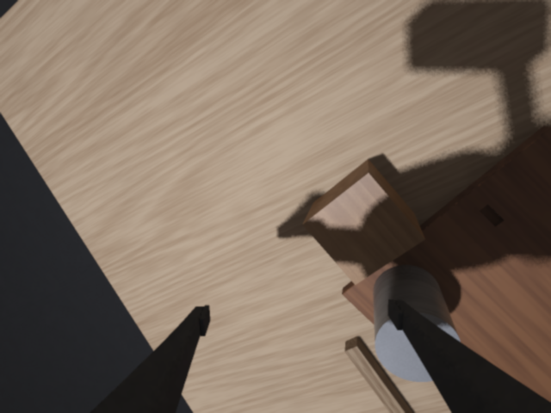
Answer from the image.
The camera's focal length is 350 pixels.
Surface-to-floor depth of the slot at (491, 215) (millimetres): 4 millimetres
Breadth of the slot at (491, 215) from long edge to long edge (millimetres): 6 millimetres
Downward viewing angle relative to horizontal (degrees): 68°
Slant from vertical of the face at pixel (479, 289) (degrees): 90°
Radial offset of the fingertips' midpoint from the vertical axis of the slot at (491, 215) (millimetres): 105 millimetres
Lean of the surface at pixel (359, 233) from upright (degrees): 90°
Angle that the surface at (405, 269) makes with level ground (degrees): 90°
